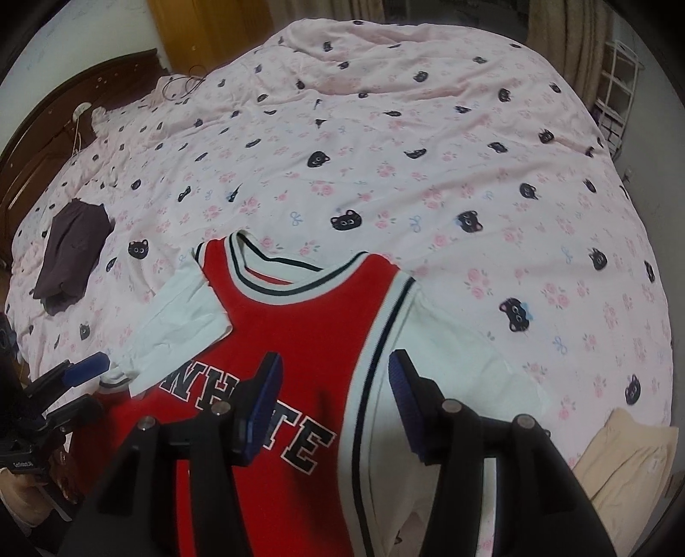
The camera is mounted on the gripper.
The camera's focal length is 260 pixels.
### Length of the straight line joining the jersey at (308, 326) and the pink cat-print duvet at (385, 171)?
22.1 cm

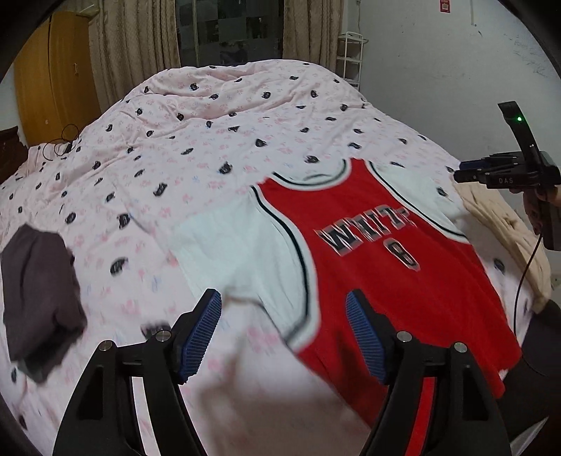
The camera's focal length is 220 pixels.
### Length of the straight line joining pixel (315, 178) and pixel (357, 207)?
9.6 cm

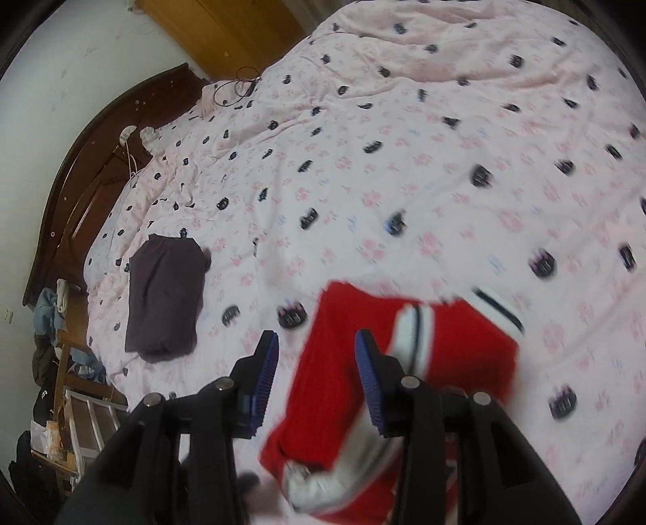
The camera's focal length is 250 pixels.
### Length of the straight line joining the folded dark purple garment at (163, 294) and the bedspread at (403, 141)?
44.4 cm

